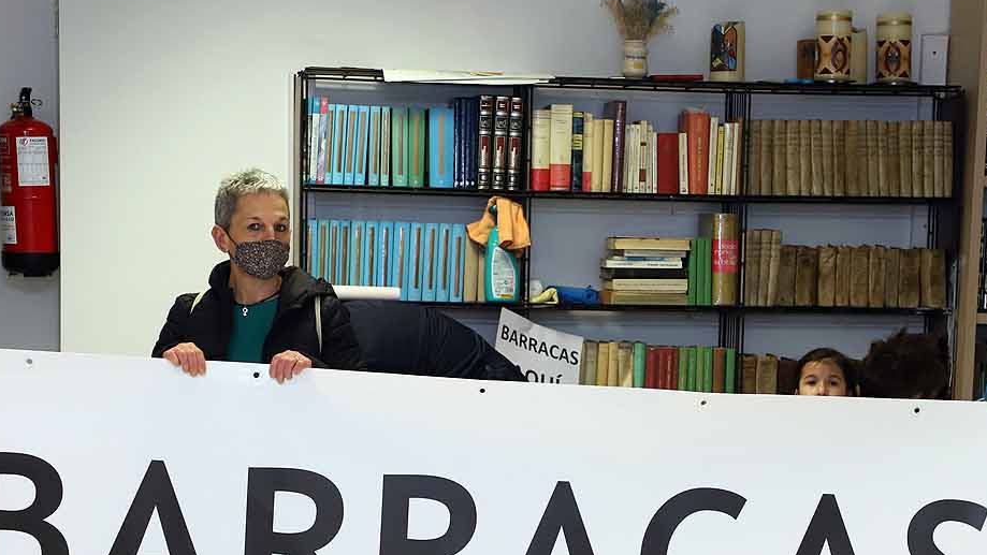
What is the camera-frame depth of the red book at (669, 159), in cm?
638.3
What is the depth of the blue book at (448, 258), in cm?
632.8
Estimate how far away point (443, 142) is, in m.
6.297
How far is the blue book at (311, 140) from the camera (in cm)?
619.9
